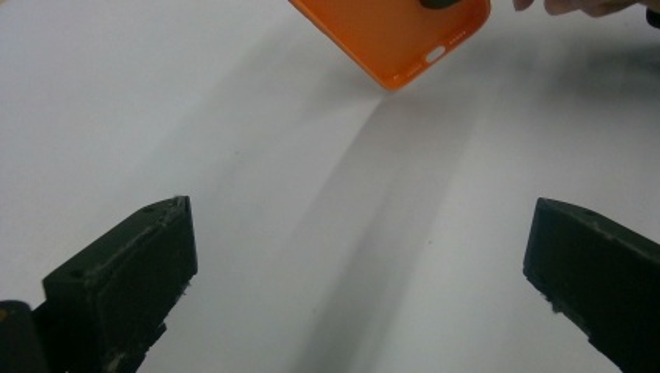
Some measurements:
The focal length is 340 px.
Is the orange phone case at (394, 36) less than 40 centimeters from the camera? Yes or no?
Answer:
yes
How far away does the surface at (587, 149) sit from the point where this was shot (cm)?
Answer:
It's roughly 22.4 centimeters from the lens.
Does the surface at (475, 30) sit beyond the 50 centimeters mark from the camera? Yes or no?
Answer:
no
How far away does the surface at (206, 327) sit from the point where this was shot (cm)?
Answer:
I'd say 16.4 centimeters.
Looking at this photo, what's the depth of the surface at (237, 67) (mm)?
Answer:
Maybe 244 millimeters.
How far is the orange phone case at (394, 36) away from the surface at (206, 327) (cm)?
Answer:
It comes to 18.4 centimeters.
